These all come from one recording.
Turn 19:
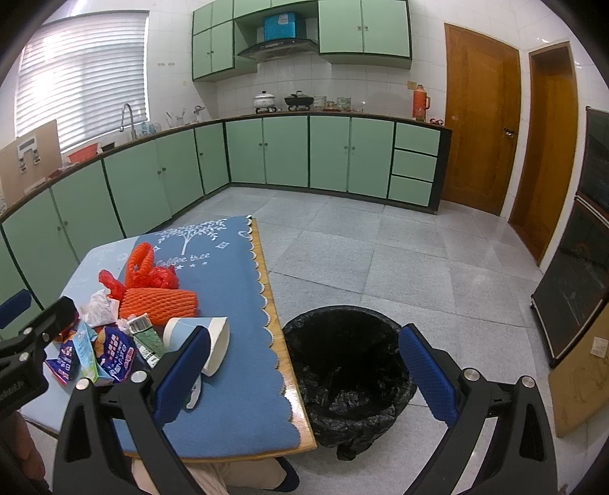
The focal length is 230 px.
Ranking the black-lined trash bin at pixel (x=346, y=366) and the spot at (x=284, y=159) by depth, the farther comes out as the spot at (x=284, y=159).
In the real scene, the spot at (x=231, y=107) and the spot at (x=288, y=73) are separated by 0.89 m, point to point.
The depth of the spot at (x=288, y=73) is 1.99 m.
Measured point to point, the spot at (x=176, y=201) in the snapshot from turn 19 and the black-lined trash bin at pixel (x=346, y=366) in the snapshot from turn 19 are 1.85 m apart.
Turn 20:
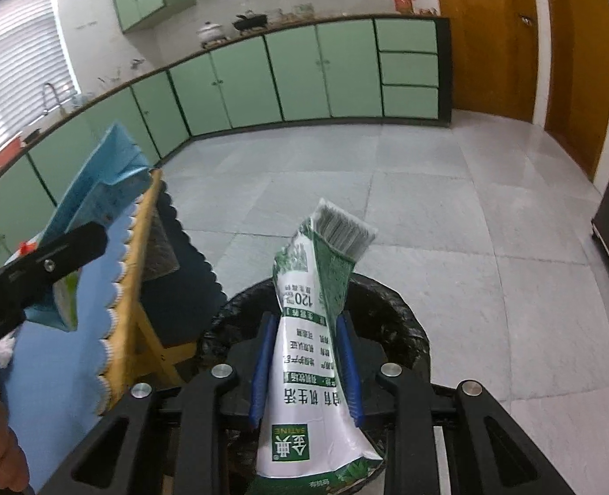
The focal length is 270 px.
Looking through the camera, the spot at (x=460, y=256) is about 0.79 m away.
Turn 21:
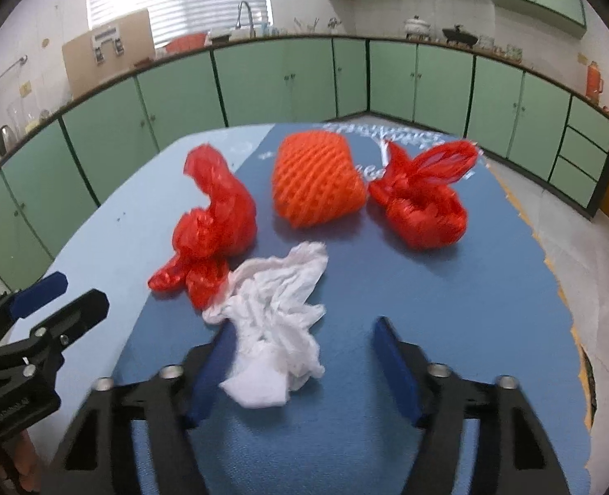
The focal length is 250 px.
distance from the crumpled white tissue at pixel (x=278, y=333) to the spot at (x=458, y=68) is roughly 2.02 m
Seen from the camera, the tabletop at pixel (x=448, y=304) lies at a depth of 0.13 m.
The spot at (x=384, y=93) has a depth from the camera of 1.81 m.
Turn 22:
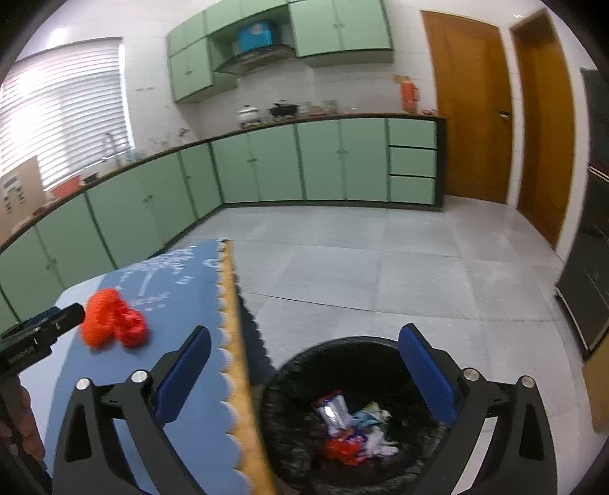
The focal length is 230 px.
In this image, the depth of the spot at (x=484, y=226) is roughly 1.40 m.
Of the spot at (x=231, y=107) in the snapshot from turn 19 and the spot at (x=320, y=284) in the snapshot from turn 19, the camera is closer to the spot at (x=320, y=284) in the snapshot from turn 19.
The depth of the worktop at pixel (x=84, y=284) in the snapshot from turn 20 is 0.24 m.
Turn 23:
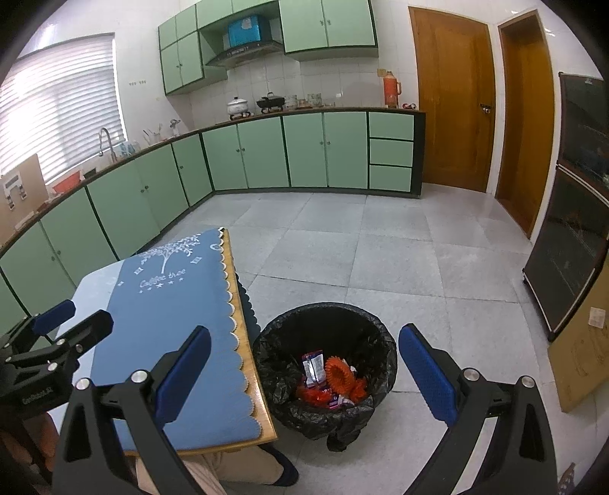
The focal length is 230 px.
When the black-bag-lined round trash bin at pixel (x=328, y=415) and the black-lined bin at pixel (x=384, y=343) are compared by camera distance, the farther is the black-lined bin.
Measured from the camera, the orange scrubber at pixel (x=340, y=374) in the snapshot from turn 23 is 0.61 m away.
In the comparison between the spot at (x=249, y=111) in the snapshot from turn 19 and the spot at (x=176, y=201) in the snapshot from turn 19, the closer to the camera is the spot at (x=176, y=201) in the snapshot from turn 19.
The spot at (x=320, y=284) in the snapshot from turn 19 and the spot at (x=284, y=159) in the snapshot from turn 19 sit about 1.42 m from each other.
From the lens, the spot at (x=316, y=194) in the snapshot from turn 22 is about 1.98 m away.
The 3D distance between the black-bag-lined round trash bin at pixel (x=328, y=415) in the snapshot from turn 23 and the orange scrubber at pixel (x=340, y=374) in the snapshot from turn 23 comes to 0.22 m.
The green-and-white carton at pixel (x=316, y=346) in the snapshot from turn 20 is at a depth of 0.09 m.
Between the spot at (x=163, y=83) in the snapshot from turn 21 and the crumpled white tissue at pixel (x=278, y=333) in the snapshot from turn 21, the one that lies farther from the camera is the spot at (x=163, y=83) in the snapshot from turn 21.
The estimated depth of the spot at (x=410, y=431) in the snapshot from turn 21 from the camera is 0.09 m.
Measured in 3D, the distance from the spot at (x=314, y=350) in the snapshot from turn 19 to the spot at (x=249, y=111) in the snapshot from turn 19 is 2.81 m.
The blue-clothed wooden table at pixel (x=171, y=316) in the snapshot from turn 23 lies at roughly 0.38 m from the camera.
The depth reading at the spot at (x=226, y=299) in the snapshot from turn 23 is 0.42 m.
